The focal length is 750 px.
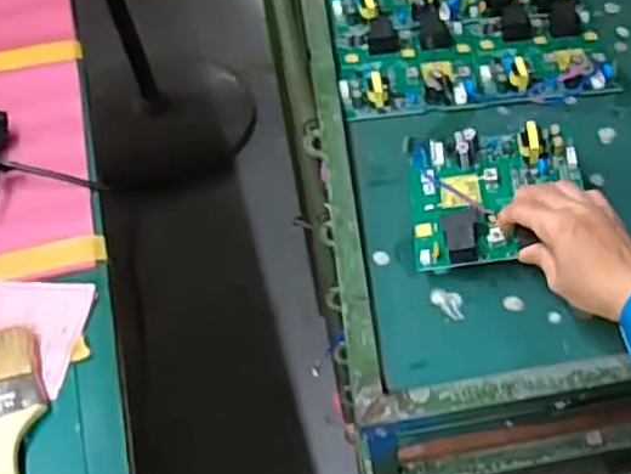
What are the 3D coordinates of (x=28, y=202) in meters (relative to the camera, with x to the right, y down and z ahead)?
(-0.234, -0.030, 0.699)

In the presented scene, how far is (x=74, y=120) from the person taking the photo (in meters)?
0.761

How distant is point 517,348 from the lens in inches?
19.78

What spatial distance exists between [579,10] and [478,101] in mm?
164

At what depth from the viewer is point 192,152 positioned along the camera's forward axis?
1.763 metres

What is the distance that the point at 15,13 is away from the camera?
103.9 cm

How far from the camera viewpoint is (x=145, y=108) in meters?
1.723

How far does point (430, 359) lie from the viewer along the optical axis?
0.502 meters

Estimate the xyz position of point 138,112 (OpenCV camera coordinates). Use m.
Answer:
(-0.361, -0.268, 1.722)

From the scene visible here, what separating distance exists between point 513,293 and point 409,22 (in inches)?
12.30

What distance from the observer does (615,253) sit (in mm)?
441

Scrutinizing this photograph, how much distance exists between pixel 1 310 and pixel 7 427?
107 millimetres

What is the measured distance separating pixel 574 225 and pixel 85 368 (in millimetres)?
375

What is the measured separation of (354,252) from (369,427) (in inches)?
5.21

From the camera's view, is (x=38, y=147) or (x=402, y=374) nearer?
(x=402, y=374)

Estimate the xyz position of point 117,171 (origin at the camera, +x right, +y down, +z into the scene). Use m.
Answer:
(-0.403, -0.139, 1.716)

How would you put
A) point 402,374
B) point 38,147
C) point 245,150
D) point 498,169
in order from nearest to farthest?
point 402,374
point 498,169
point 38,147
point 245,150

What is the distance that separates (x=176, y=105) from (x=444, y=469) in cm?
132.0

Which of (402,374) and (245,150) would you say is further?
(245,150)

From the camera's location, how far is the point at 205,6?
6.704ft

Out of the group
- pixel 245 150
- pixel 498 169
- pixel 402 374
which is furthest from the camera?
pixel 245 150

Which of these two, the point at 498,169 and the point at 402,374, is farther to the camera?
the point at 498,169

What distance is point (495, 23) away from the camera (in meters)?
0.710
